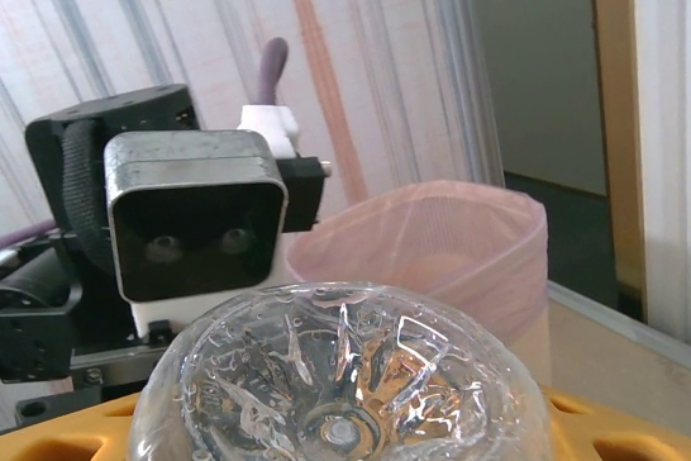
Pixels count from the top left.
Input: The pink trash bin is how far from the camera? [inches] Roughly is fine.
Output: 23 inches.
